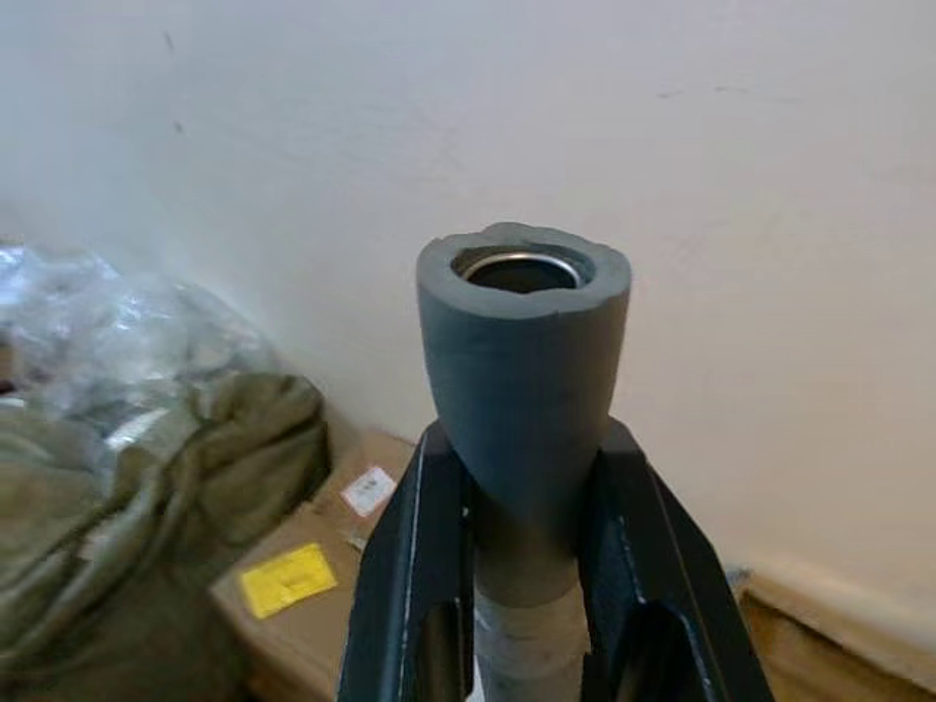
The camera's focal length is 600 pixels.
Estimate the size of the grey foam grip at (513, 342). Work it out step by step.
Real size ≈ 3.7 cm
Endpoints: (489, 495), (531, 228)
Size in the image = sqrt((531 - 489)^2 + (495 - 228)^2) = 270 px
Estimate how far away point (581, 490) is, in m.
0.08
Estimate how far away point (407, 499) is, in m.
0.07
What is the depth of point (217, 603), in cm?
66.8
